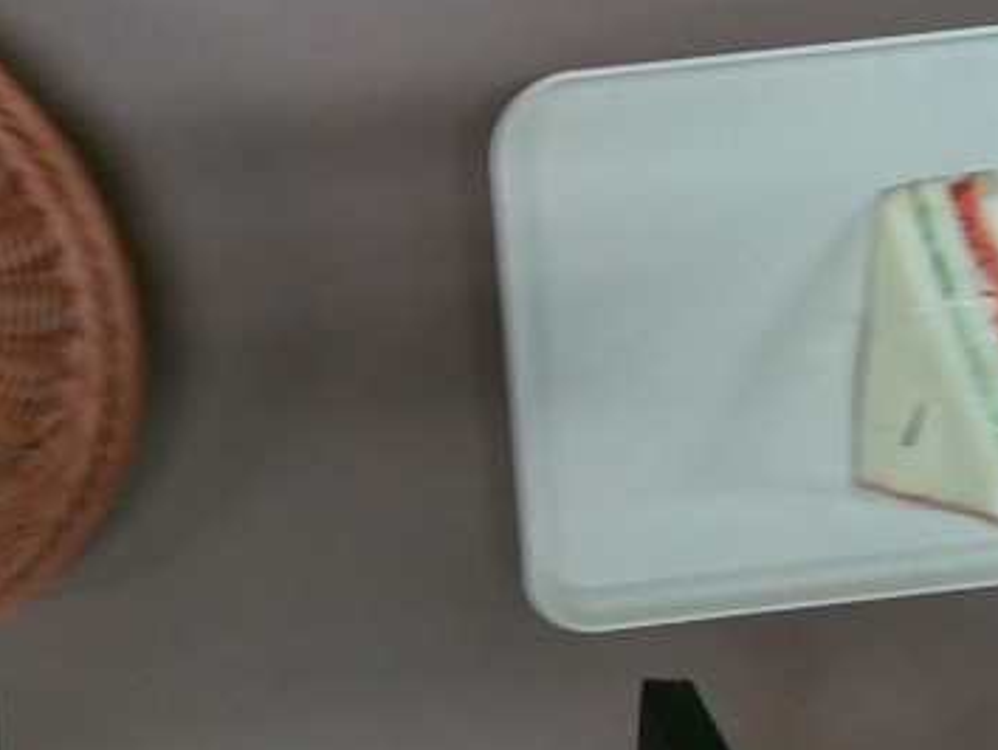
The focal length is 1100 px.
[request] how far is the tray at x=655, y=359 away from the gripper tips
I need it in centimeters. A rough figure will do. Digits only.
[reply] 35
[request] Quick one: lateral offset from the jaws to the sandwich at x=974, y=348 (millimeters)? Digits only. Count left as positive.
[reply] -235
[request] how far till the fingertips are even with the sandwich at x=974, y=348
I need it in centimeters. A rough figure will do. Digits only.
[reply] 26
